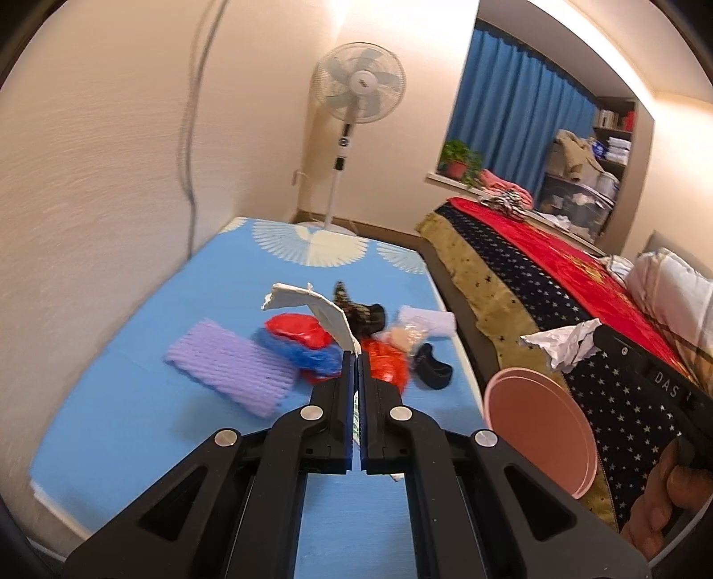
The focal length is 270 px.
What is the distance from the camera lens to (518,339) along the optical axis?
54.1 cm

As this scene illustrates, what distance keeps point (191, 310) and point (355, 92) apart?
118.6cm

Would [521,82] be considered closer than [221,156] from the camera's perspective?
No

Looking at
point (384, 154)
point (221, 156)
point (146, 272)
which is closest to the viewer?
point (146, 272)

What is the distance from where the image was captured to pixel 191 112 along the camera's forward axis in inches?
11.33

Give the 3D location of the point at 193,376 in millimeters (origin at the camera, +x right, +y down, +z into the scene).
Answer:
(-172, 90, 243)

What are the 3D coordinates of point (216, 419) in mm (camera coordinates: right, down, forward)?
(-132, 121, 214)

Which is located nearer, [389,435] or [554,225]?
[389,435]

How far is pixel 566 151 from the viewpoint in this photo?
162.6cm

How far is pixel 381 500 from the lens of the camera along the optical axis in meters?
0.18

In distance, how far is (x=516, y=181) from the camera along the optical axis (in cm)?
209.6

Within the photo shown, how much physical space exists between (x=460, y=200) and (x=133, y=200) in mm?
1203

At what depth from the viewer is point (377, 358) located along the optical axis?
0.28m

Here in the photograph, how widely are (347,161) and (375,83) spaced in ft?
1.80

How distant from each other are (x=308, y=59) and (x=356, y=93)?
31.6 cm

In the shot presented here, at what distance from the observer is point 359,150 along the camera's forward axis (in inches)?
57.33

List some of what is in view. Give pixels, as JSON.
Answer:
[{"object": "white printed paper bag", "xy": [330, 314]}]

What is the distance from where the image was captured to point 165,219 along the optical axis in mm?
329
